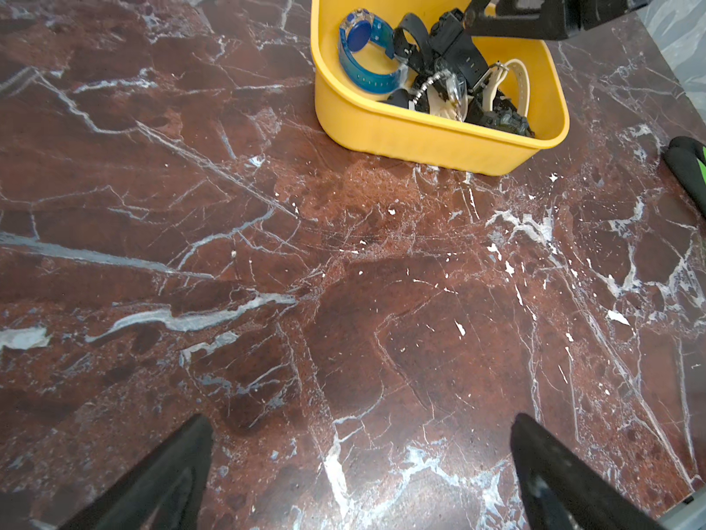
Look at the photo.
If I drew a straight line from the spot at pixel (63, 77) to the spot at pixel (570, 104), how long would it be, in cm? 55.3cm.
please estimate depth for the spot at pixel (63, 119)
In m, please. 0.225m.
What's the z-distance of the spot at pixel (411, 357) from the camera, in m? 0.233m.
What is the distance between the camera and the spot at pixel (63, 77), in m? 0.234m.
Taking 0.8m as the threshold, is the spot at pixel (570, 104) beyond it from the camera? No.
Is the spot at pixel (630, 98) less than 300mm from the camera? No.
